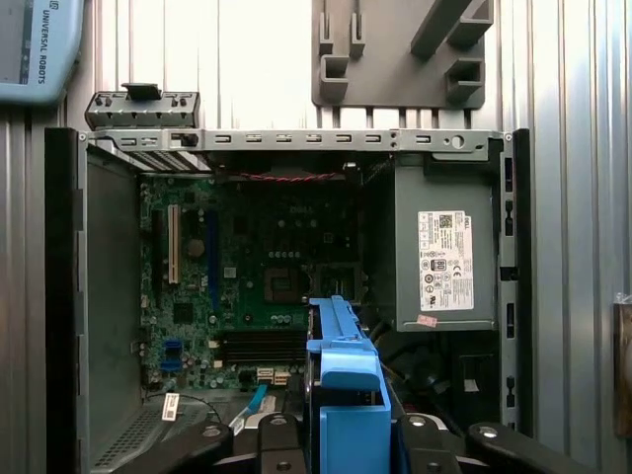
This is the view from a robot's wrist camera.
Q: Does the camera see pixel (528, 155) from a shorter distance than pixel (600, 310)? Reply YES or NO.
A: YES
Q: Out of pixel (116, 201) and pixel (448, 383), which is closer in?
A: pixel (116, 201)
Q: Distance of pixel (448, 383) relative to pixel (528, 155)? Use centimeters.
A: 27.2 cm
